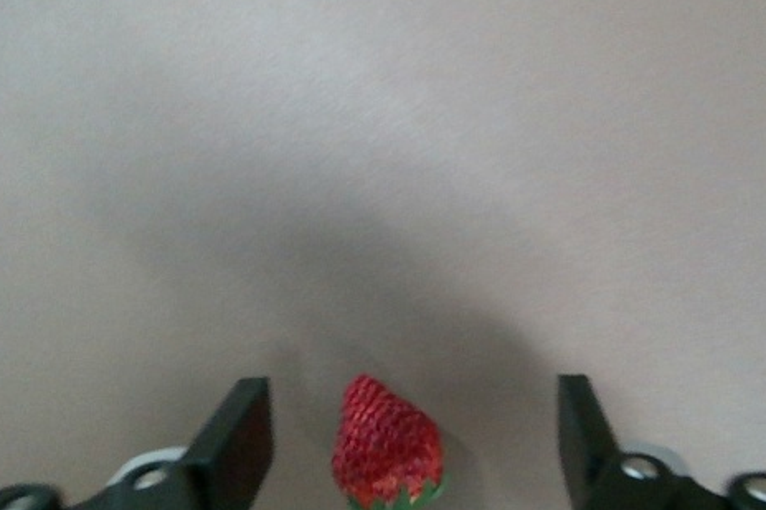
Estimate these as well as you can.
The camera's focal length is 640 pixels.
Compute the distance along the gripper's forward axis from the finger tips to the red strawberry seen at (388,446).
Approximately 0.9 cm.
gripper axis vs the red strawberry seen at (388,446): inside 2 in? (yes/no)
Yes.
